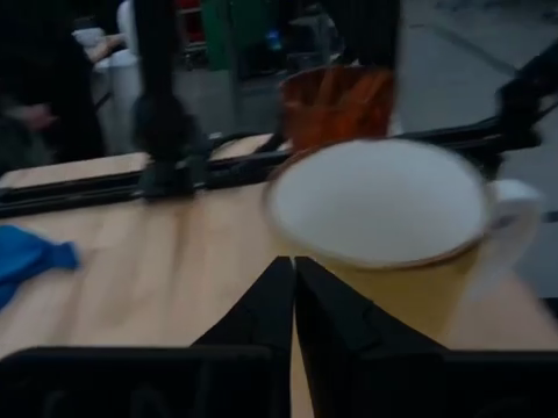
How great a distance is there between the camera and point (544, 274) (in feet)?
4.666

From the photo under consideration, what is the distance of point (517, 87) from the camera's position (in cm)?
61.9

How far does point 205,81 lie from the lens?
3.898m

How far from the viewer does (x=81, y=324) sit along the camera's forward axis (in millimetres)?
457

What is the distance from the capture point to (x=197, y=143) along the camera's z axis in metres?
0.707

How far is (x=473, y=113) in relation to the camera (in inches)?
96.58

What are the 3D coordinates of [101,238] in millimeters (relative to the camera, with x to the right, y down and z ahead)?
(-287, 48, 594)

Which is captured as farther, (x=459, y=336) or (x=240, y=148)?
(x=240, y=148)

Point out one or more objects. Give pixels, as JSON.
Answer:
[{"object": "mug", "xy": [388, 209]}, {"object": "orange patterned cup", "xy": [336, 105]}]

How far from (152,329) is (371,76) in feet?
1.192

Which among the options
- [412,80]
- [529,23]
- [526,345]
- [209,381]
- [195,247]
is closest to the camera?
[209,381]

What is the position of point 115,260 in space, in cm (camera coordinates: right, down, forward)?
(-24.4, 7.7, 54.9)

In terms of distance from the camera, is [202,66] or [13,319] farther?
[202,66]

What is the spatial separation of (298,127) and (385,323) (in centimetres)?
23.5

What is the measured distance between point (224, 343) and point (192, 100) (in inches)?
144.68

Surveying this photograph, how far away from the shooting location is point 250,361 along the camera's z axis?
0.112ft

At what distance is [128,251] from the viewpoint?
56.3 cm

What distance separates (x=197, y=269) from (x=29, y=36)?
4.471 ft
